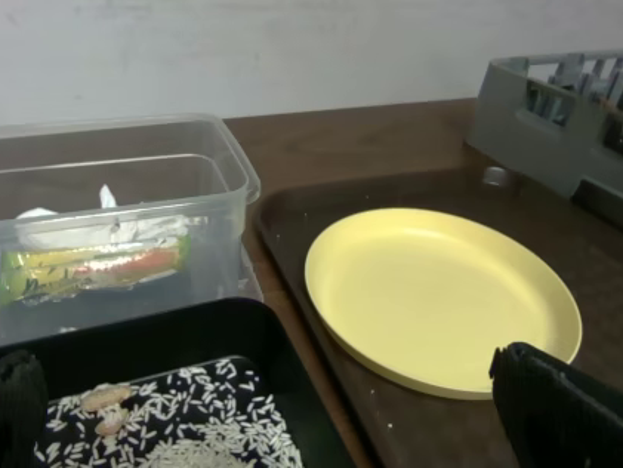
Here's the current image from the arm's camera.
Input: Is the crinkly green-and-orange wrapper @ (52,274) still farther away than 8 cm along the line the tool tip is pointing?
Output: yes
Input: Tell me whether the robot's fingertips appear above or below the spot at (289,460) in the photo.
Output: above
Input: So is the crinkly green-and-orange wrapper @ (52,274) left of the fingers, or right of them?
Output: left
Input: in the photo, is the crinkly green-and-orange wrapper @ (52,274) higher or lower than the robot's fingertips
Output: higher
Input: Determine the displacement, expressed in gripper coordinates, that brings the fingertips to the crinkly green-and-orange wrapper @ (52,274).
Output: left 11.5 cm, then down 7.7 cm, then forward 14.4 cm
